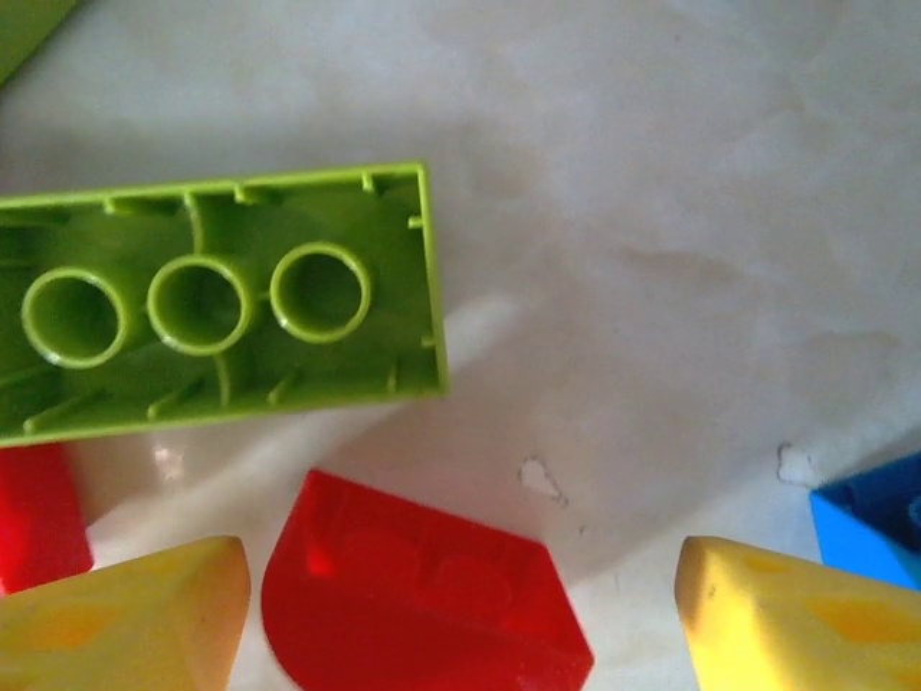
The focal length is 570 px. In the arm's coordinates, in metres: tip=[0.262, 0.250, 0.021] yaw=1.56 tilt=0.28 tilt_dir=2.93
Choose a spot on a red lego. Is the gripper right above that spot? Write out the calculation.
Red lego: pixel (433, 612)
Where the gripper would land: (464, 565)
Offset right in the picture ≈ -0.005 m
Offset up in the picture ≈ 0.002 m
Picture right, in the arm's axes = (cos(yaw), sin(yaw)) = (cos(1.56), sin(1.56)) = (0.011, 1.000)
Picture up, in the arm's axes = (-sin(yaw), cos(yaw)) = (-1.000, 0.011)
Move = offset right · picture right + offset up · picture up = -0.005 · (0.011, 1.000) + 0.002 · (-1.000, 0.011) = (-0.002, -0.005) m
Target = tip + move = (0.262, 0.250) + (-0.002, -0.005) = (0.260, 0.245) m
Length of the move = √((-0.002)² + (-0.005)²) = 0.005 m
Lined up (within 0.02 m)? 0.005 < 0.02, so yes
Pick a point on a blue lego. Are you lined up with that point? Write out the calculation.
Blue lego: pixel (871, 526)
Where the gripper would land: (464, 565)
Offset right in the picture ≈ 0.072 m
Offset up in the picture ≈ 0.003 m
Picture right, in the arm's axes = (cos(yaw), sin(yaw)) = (cos(1.56), sin(1.56)) = (0.011, 1.000)
Picture up, in the arm's axes = (-sin(yaw), cos(yaw)) = (-1.000, 0.011)
Move = offset right · picture right + offset up · picture up = 0.072 · (0.011, 1.000) + 0.003 · (-1.000, 0.011) = (-0.002, 0.072) m
Target = tip + move = (0.262, 0.250) + (-0.002, 0.072) = (0.260, 0.322) m
Length of the move = √((-0.002)² + 0.072²) = 0.072 m
Lined up (within 0.02 m)? 0.072 ≥ 0.02, so no
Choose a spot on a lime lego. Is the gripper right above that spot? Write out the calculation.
Lime lego: pixel (218, 303)
Where the gripper would land: (464, 565)
Offset right in the picture ≈ -0.039 m
Offset up in the picture ≈ 0.044 m
Picture right, in the arm's axes = (cos(yaw), sin(yaw)) = (cos(1.56), sin(1.56)) = (0.011, 1.000)
Picture up, in the arm's axes = (-sin(yaw), cos(yaw)) = (-1.000, 0.011)
Move = offset right · picture right + offset up · picture up = -0.039 · (0.011, 1.000) + 0.044 · (-1.000, 0.011) = (-0.044, -0.039) m
Target = tip + move = (0.262, 0.250) + (-0.044, -0.039) = (0.218, 0.211) m
Length of the move = √((-0.044)² + (-0.039)²) = 0.059 m
Lined up (within 0.02 m)? 0.059 ≥ 0.02, so no
